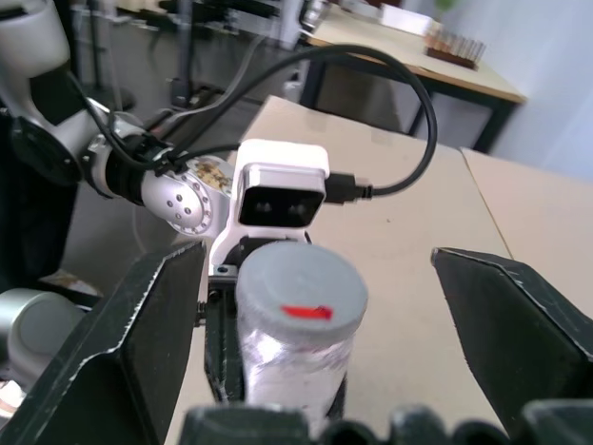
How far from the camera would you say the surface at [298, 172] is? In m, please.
Its depth is about 0.181 m.
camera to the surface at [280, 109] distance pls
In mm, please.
Somewhere near 712 mm.
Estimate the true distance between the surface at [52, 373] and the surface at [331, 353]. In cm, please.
Just about 8.5 cm.
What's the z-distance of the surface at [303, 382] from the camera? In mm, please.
Somewhere near 127 mm.
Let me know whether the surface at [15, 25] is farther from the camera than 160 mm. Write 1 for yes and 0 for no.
1
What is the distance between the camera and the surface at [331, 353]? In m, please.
0.122 m or so.
